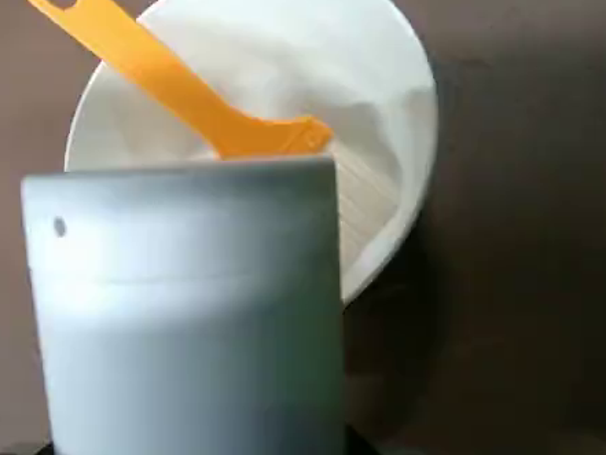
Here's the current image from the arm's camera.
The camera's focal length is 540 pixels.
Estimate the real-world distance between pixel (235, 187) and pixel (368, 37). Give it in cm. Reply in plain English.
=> The straight-line distance between pixel (235, 187) and pixel (368, 37) is 9.7 centimeters.
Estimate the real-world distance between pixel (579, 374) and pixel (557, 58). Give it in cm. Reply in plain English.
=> The straight-line distance between pixel (579, 374) and pixel (557, 58) is 9.8 centimeters.
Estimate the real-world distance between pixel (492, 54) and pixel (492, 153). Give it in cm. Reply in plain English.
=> The straight-line distance between pixel (492, 54) and pixel (492, 153) is 3.5 centimeters.
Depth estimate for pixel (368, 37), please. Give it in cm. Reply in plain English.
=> Looking through the camera, pixel (368, 37) is about 15.6 centimeters away.
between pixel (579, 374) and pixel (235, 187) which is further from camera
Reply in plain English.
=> Of the two, pixel (579, 374) and pixel (235, 187), the farther is pixel (579, 374).
